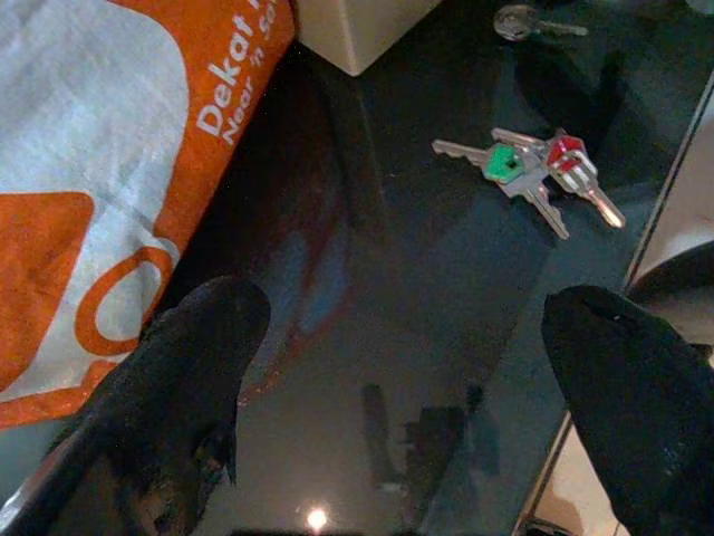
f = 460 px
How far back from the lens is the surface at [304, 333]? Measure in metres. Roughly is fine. 0.25 metres
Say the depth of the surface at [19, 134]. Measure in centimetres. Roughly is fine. 15 centimetres
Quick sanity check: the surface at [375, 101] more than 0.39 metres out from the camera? Nope
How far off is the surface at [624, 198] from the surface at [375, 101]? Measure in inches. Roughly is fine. 6 inches
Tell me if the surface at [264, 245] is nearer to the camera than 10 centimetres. Nope
